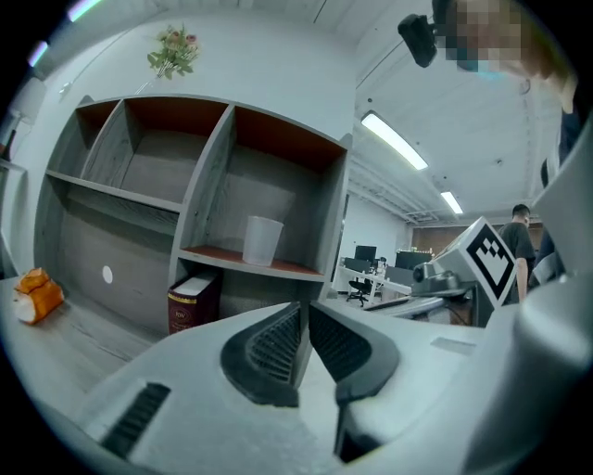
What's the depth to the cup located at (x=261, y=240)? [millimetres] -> 221
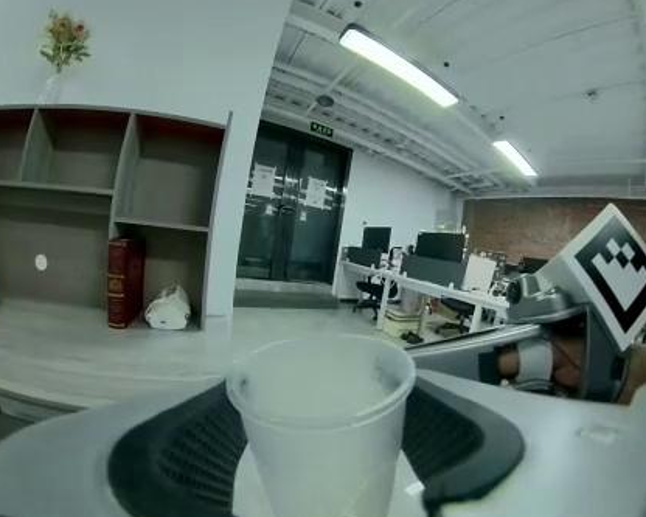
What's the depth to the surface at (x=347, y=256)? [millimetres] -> 3876
